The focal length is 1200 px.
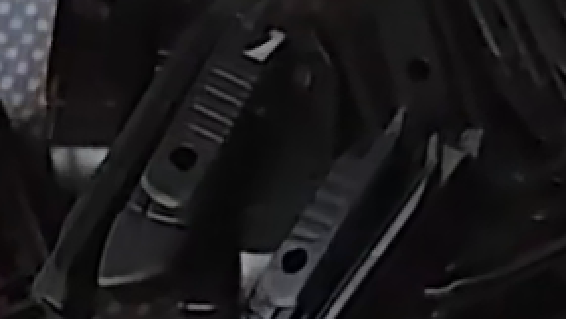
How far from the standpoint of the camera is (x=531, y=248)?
24.2 cm

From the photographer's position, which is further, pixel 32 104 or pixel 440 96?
pixel 32 104

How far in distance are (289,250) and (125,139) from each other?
0.134ft

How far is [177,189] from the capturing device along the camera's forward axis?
239mm

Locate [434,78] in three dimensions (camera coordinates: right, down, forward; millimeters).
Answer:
(33, -18, 264)

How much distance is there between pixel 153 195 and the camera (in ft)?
0.787

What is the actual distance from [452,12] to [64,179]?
0.094 metres

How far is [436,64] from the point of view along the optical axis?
265 mm

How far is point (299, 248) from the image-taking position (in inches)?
9.26

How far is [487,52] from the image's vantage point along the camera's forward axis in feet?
0.871

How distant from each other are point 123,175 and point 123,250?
0.051 feet

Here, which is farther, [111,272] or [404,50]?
[404,50]

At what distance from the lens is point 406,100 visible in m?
0.262

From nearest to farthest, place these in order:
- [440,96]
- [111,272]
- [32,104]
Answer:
[111,272], [440,96], [32,104]

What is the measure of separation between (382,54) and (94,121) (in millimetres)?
65

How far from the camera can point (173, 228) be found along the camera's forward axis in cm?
23.8

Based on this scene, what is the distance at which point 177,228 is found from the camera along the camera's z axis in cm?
23.9

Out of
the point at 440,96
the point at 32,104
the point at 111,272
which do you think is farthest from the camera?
the point at 32,104

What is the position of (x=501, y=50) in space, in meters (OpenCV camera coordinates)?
(0.048, -0.024, 0.263)

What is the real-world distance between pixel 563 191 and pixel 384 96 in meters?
0.044

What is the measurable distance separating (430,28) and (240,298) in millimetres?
73

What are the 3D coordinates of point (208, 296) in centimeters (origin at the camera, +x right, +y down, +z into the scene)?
(-1.6, 2.9, 25.8)
